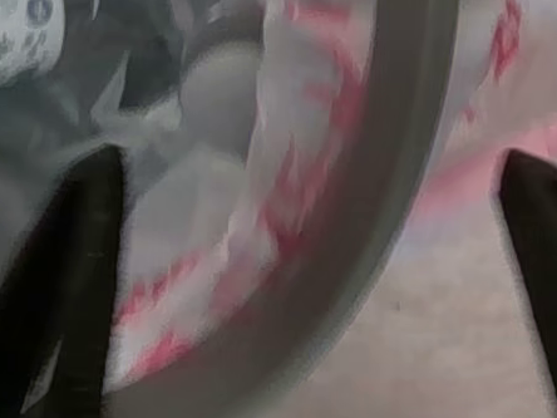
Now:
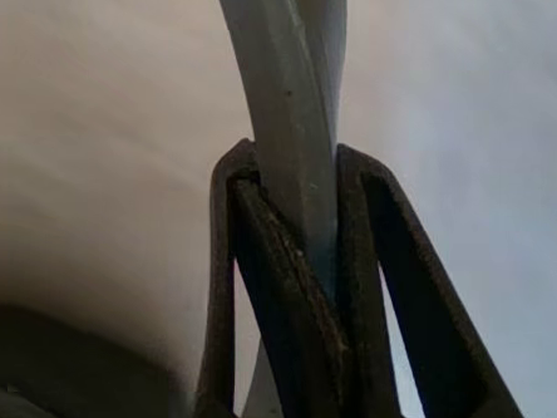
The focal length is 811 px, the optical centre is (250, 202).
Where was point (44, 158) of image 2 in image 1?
out of view
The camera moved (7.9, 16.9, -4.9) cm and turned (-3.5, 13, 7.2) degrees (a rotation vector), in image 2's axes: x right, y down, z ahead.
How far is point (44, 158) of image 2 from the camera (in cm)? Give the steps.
Match in image 1: out of view, so can't triangulate
Depth by eye ≈ 60.5 cm
